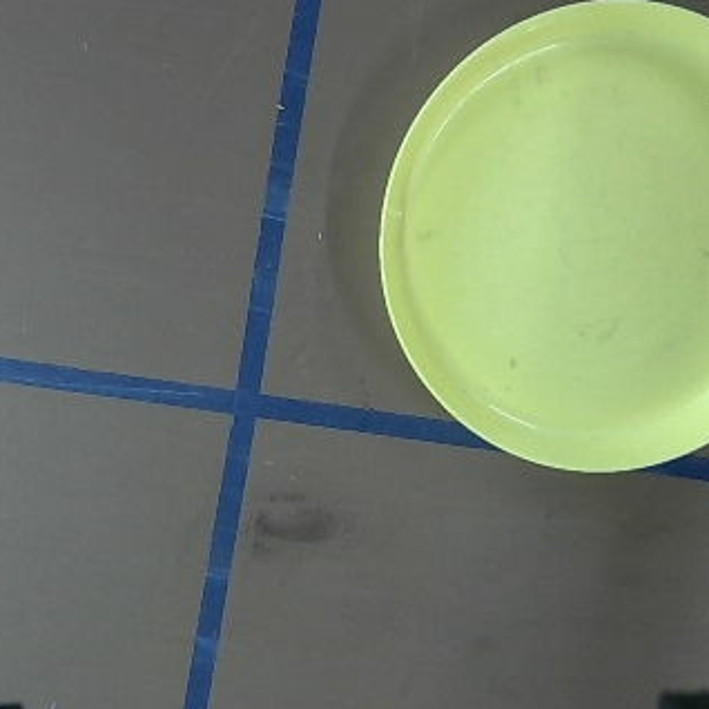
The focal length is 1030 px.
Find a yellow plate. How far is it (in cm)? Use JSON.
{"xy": [612, 212], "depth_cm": 41.9}
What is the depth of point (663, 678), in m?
0.451
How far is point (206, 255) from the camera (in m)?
0.413
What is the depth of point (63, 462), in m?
0.421
